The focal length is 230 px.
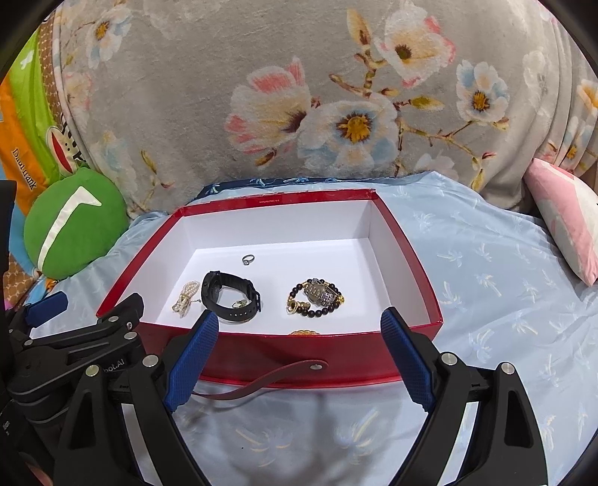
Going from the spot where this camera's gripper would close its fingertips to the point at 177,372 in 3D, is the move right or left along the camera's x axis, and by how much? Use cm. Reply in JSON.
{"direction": "left", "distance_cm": 4.4}

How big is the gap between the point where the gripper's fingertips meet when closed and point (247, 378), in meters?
0.121

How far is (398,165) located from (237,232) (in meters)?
0.384

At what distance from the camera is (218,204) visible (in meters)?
0.355

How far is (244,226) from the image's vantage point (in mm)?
377

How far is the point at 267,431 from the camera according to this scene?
0.161 metres

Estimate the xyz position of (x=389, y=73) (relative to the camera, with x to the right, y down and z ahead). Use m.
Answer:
(0.166, -0.332, 0.315)

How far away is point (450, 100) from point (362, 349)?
1.634ft

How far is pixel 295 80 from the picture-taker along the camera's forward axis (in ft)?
1.109

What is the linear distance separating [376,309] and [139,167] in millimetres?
596

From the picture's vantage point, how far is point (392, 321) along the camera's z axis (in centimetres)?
9.7

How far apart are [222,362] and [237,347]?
0.122ft

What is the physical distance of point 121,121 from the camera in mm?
354

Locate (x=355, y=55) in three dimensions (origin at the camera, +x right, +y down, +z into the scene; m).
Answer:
(0.099, -0.351, 0.295)

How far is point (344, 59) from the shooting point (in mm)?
304

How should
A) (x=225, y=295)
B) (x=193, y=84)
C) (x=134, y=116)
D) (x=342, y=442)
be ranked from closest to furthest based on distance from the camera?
(x=342, y=442) → (x=225, y=295) → (x=193, y=84) → (x=134, y=116)

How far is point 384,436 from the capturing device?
0.144 meters

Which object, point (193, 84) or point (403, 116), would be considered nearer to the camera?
point (193, 84)

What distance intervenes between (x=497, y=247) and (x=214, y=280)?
0.494 metres

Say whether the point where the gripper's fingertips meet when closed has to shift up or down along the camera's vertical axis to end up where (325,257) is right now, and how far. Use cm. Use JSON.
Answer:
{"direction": "up", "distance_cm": 2.8}

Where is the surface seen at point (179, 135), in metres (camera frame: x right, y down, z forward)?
(-0.263, -0.250, 0.408)

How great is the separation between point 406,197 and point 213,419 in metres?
0.480

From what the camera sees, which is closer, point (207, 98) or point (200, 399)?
point (200, 399)

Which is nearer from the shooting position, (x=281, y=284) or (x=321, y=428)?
(x=321, y=428)

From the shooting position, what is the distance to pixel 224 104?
367mm

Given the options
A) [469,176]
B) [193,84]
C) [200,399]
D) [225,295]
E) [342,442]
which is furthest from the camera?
[469,176]

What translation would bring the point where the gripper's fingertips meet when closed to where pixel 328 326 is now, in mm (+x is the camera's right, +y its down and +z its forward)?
(31, 49, 126)
